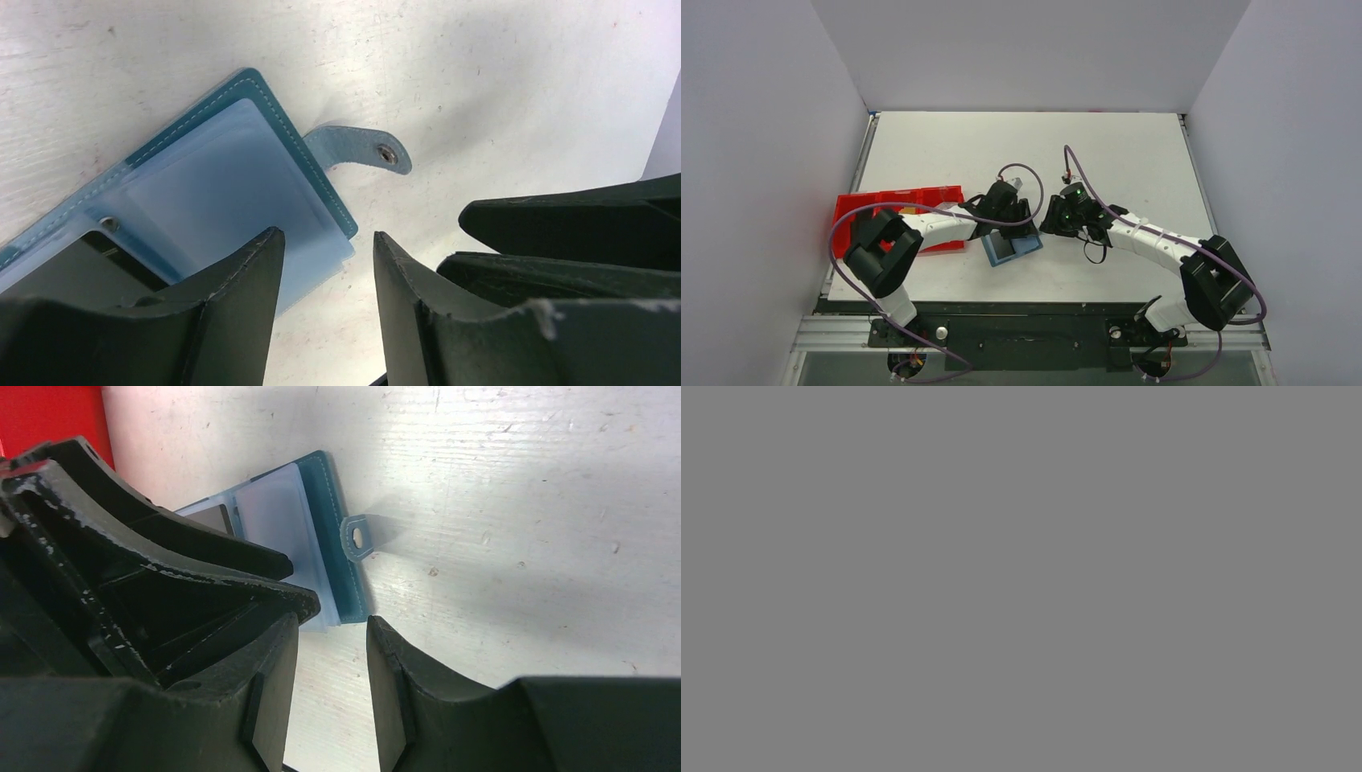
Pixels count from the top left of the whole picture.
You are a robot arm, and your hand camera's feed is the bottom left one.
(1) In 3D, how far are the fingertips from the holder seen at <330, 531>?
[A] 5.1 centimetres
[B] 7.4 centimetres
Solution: B
